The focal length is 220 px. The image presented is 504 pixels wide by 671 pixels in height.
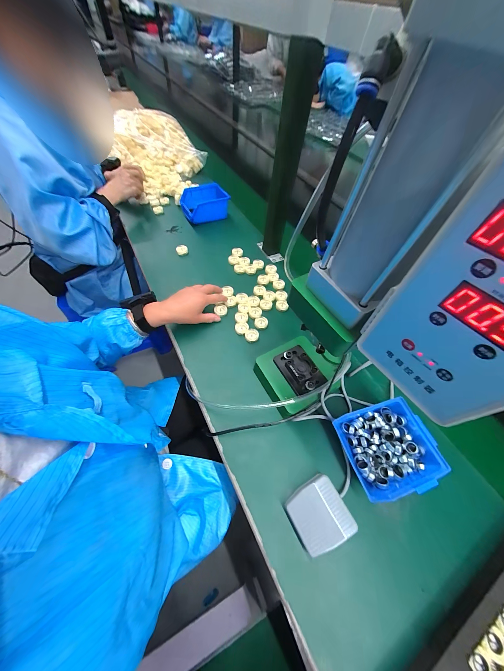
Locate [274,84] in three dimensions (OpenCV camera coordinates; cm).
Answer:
(16.3, -186.2, 163.9)

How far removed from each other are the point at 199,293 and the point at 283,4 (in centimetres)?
53.5

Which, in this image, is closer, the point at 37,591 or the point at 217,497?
the point at 37,591

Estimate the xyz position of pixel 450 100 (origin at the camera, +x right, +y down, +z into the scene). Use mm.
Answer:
(94, -110, 104)

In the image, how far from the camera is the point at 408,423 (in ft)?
1.29

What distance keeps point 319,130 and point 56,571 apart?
6.604 ft

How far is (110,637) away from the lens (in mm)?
168

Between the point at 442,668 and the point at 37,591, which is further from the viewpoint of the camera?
the point at 442,668

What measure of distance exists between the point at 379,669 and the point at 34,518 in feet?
1.40

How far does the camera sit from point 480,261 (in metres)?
0.11

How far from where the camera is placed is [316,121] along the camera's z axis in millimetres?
1420

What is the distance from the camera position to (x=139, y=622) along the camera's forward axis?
0.20 metres

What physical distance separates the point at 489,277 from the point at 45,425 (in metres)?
0.33

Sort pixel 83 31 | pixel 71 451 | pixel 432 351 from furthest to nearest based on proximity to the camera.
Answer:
pixel 83 31 > pixel 71 451 > pixel 432 351

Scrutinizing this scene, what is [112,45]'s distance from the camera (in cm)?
156.2

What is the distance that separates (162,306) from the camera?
0.45 meters

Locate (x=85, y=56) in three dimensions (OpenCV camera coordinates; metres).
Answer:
(-0.351, -0.590, 0.467)

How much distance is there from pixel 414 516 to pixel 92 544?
446 mm

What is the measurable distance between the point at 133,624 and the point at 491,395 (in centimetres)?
33.4

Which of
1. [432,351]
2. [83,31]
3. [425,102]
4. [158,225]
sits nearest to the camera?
[425,102]

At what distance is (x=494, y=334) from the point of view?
11.9 cm

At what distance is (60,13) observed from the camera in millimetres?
420

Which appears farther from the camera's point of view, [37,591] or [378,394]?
[378,394]
